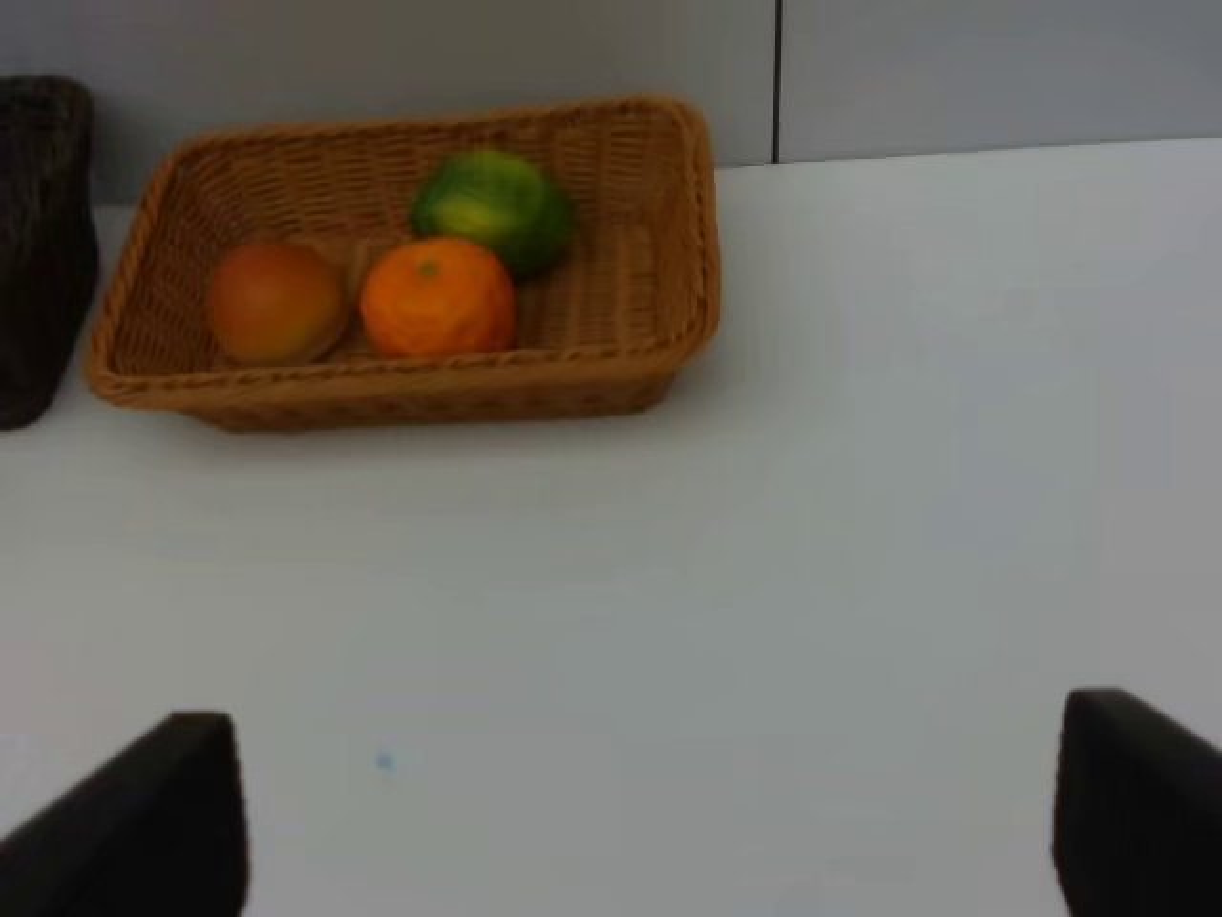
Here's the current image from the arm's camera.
Would a sleeve tailored to the green fruit at (x=489, y=199) be too loose on the light tan basket at (x=613, y=319)?
=> no
Would recording the width of the light tan basket at (x=613, y=319) in place of the width of the green fruit at (x=489, y=199) underestimate or overestimate the true width of the green fruit at (x=489, y=199)?
=> overestimate
